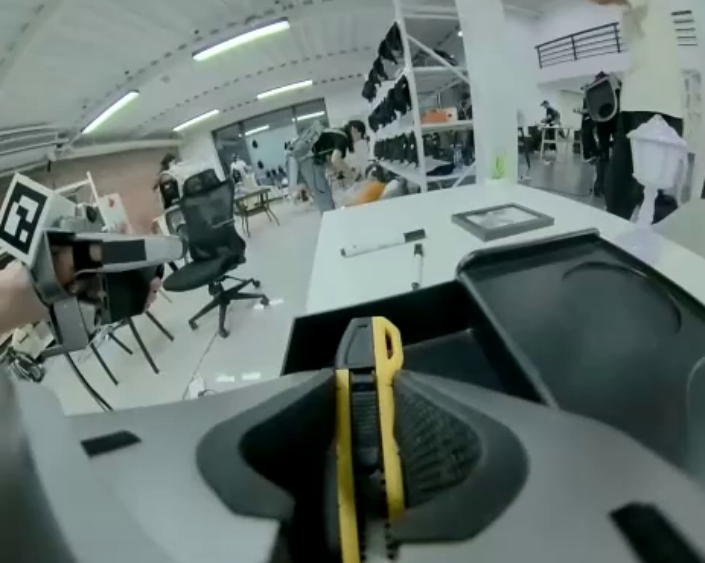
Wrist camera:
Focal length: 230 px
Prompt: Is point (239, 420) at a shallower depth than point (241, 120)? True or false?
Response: true

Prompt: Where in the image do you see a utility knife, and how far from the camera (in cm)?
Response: (369, 355), 11 centimetres

